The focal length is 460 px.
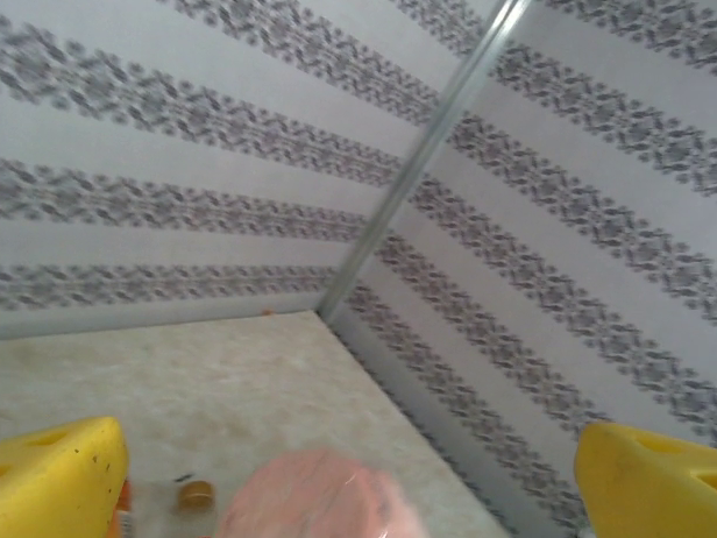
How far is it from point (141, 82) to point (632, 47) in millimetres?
687

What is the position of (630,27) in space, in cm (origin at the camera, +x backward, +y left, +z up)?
(-69.3, -40.6, 36.1)

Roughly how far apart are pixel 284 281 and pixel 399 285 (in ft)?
0.77

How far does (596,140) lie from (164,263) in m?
0.69

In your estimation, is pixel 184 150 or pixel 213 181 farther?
pixel 213 181

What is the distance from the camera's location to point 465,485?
2.809ft

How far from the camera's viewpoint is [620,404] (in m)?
0.70

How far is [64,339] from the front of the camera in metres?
0.60

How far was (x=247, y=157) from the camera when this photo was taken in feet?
2.14

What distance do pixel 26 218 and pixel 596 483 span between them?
0.59 meters

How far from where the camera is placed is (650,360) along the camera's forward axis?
0.68 metres

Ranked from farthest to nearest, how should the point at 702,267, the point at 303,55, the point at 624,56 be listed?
the point at 624,56, the point at 702,267, the point at 303,55

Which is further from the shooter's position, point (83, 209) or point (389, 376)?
point (389, 376)

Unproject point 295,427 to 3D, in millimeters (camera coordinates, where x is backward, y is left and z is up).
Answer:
(-687, 96, -241)

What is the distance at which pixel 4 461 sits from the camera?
7.0 centimetres

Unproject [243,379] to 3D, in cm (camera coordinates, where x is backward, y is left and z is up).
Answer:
(-71.8, 18.2, -17.4)

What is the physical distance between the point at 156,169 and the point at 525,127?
59.1 cm

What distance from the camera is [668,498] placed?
2.72 inches

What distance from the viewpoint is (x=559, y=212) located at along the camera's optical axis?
2.476ft

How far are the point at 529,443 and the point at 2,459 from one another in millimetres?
842

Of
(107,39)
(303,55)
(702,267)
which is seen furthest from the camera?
(702,267)

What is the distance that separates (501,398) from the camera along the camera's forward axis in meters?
0.82
